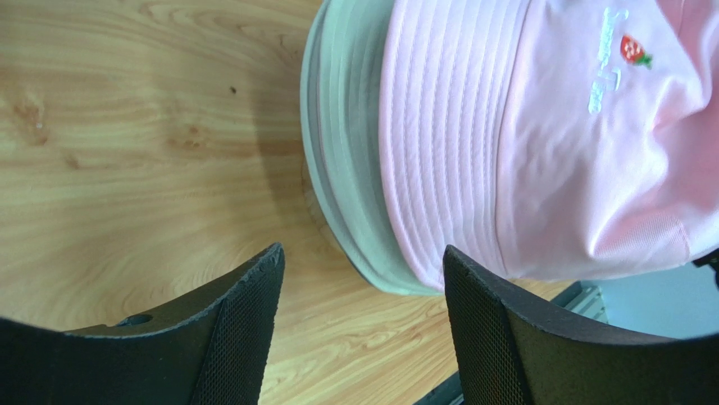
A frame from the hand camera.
1. Suppose a toy car drives from the pink hat at 523,143 straight to the photo's right side. Does it have to cross the middle of the photo?
no
2. Setting something down next to the pink hat at 523,143 but not between the pale beige brim at 345,143 and the pink hat at 523,143, which side of the pink hat at 523,143 should it go, right or left?
right
